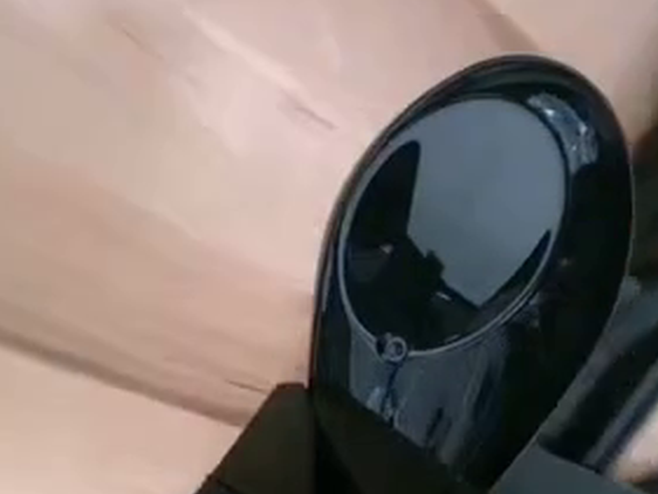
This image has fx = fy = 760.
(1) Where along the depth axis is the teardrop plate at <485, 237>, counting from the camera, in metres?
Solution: 0.135 metres
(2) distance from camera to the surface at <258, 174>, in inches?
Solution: 7.7 inches
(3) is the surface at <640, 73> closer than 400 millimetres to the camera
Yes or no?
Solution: yes
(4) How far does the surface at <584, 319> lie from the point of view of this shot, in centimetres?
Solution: 14.5 centimetres
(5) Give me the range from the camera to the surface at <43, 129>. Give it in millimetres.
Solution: 165 millimetres
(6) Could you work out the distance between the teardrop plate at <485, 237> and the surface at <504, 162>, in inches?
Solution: 0.5 inches
